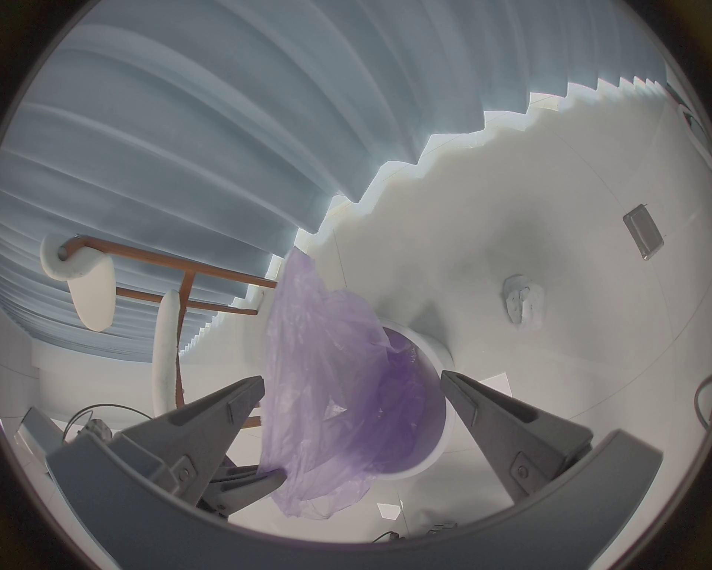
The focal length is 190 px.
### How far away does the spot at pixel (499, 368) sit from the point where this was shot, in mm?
319 mm

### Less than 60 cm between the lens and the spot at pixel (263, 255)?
Nope

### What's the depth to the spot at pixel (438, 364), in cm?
19.6 cm

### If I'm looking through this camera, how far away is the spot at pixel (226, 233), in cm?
54.6 cm

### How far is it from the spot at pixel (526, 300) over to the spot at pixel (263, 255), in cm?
88.9 cm

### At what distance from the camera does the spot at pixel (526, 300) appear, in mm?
253 mm

